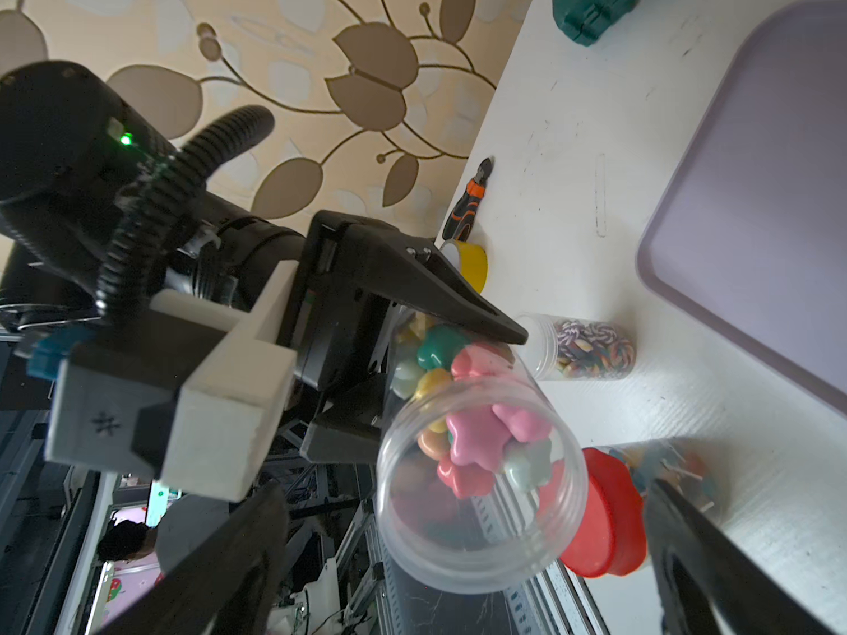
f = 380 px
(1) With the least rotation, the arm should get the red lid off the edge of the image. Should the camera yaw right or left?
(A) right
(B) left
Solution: B
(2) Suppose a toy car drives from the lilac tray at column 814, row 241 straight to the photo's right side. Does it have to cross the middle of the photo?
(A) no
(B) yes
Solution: A
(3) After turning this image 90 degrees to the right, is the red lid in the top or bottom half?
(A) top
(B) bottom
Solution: B
